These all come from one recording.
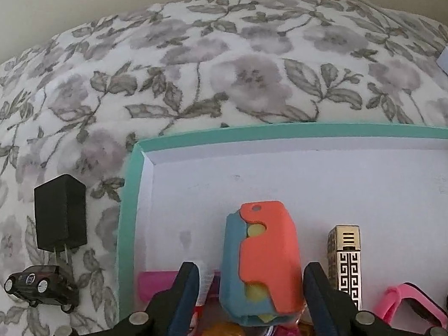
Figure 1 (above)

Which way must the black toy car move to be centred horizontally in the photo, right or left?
right
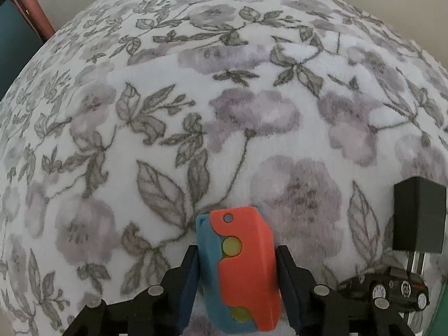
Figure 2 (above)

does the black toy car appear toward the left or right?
right
